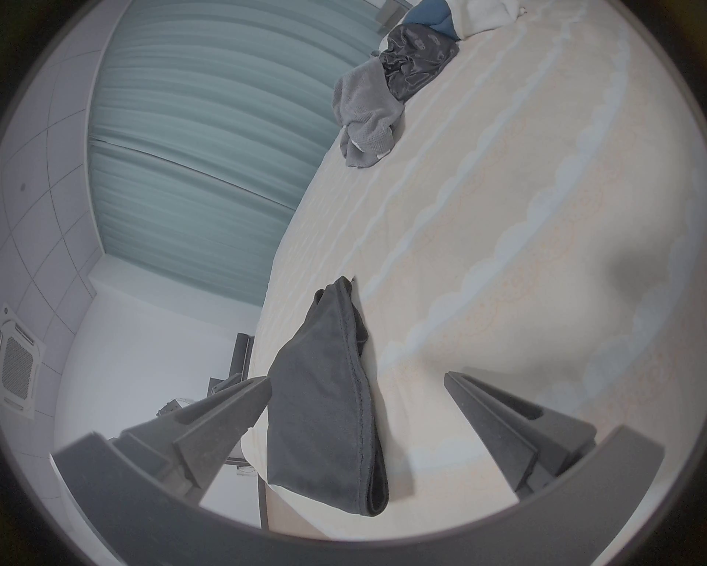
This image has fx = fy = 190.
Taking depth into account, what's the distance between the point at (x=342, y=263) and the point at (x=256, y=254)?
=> 186.8 cm
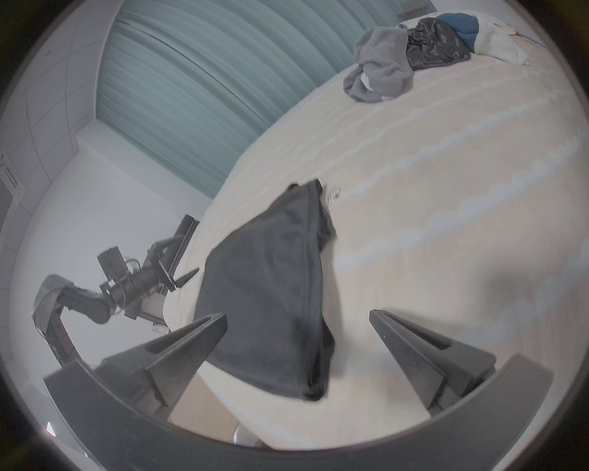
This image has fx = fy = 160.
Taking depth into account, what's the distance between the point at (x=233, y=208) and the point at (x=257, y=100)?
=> 129.9 cm
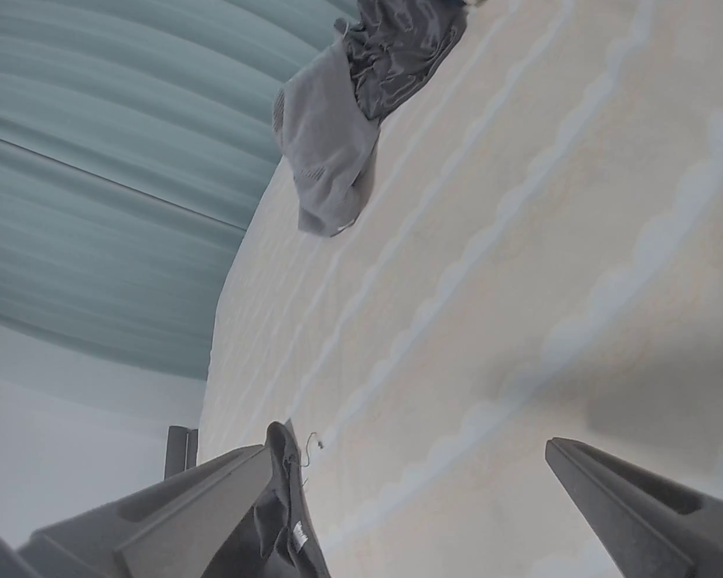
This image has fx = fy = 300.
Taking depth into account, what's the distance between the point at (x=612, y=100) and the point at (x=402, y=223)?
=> 16.7 cm
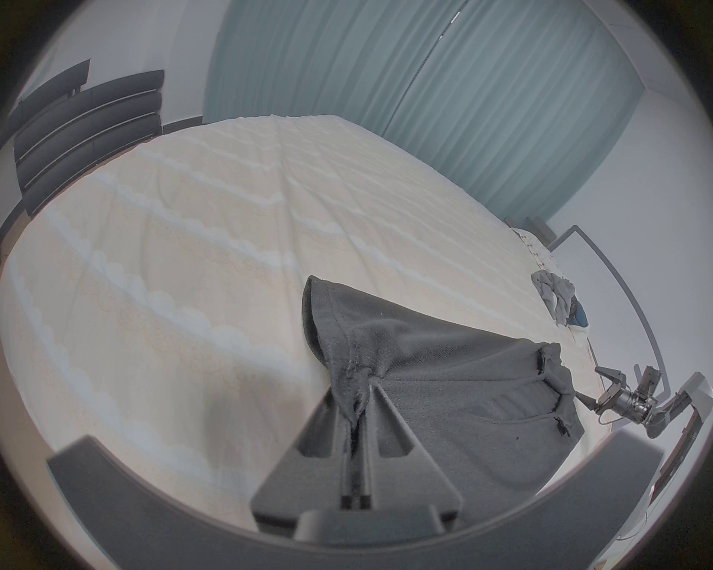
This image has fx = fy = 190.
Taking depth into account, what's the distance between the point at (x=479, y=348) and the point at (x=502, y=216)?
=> 183.4 cm
